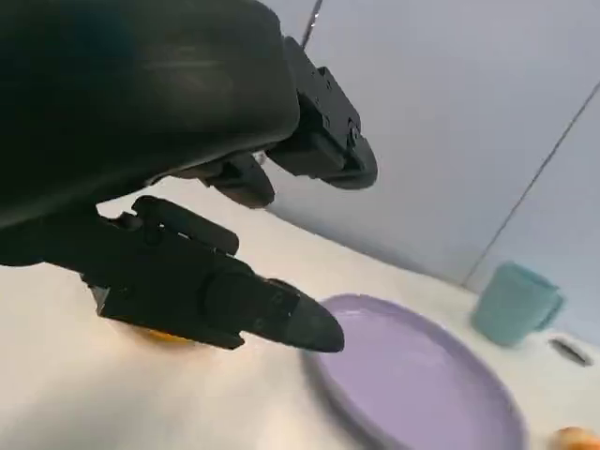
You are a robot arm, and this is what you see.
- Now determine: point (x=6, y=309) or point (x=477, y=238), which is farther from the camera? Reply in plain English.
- Between point (x=6, y=309) and point (x=477, y=238), the object deeper in the scene is point (x=477, y=238).
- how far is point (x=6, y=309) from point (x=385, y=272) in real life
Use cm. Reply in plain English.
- The Euclidean distance from point (x=385, y=272) to point (x=6, y=309) measures 44.7 centimeters.
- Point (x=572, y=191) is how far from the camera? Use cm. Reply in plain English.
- Measured from the camera, point (x=572, y=191) is 49.2 centimeters away.
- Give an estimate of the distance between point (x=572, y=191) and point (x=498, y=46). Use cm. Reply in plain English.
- A straight line from point (x=572, y=191) to point (x=498, y=46) would be 22.1 centimeters long.
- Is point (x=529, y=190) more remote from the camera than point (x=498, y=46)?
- Yes.
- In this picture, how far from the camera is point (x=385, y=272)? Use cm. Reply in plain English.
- Along the camera's viewing axis, point (x=385, y=272) is 55.5 centimeters out.
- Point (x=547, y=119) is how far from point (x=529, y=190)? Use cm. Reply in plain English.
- The segment joining point (x=529, y=190) and point (x=547, y=119) has a length of 9.7 centimeters.
